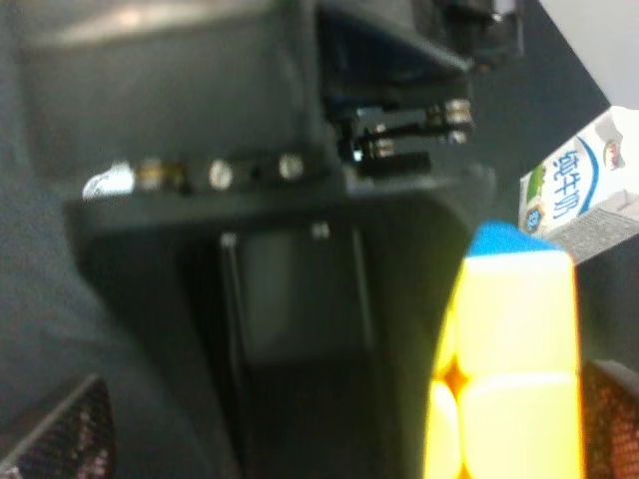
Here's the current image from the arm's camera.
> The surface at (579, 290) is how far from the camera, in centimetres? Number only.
43.4
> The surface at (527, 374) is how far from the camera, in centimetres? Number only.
9.2
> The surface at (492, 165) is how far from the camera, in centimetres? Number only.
45.3
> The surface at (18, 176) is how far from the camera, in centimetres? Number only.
36.2
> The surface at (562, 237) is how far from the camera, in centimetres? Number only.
39.3
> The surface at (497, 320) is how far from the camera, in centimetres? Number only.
9.2
